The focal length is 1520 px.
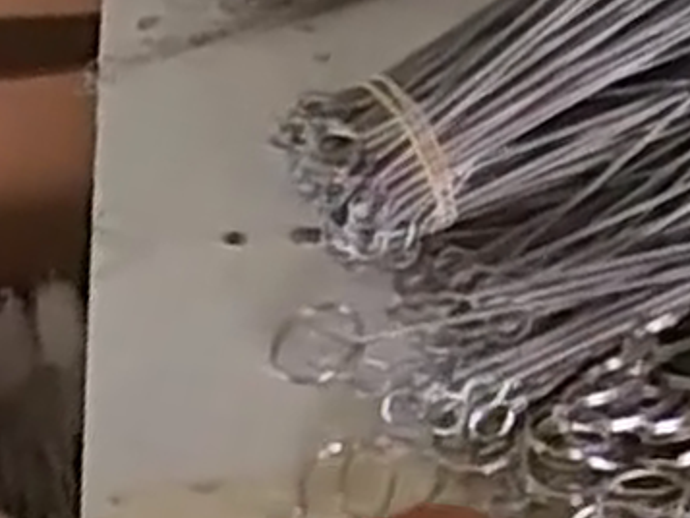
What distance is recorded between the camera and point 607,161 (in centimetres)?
38.1

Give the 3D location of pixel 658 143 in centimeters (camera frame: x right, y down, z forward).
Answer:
(7.9, -2.9, 37.9)

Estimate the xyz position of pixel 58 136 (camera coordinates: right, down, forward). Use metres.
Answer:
(-0.149, -0.065, 0.825)

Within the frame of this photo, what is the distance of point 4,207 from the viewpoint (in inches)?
34.08

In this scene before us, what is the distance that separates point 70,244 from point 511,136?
540 millimetres

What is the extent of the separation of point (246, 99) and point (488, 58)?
0.277ft

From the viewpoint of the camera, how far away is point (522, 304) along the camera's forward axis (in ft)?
1.19

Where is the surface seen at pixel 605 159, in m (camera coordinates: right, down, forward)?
(0.066, -0.025, 0.381)

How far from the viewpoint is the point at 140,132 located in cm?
43.4

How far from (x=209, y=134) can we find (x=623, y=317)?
14.0 cm

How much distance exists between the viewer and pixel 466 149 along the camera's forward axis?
375 mm

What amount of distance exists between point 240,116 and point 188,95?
1.8cm

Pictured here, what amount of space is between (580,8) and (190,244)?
0.12 m

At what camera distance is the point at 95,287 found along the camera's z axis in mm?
406

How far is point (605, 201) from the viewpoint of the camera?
0.37 m

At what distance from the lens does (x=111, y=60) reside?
447 millimetres

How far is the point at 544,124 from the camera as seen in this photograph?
0.38m
